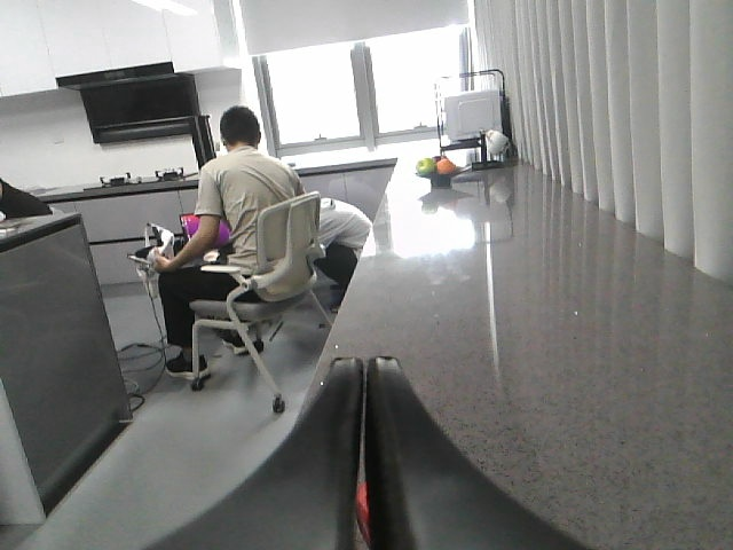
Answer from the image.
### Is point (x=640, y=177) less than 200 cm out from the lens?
Yep

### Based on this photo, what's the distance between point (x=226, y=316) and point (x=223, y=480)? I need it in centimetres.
72 cm

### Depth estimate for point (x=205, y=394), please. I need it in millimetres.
2657 mm

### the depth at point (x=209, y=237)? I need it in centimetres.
239 cm

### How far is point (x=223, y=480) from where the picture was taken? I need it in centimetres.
201 cm

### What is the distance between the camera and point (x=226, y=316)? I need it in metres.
2.49 m

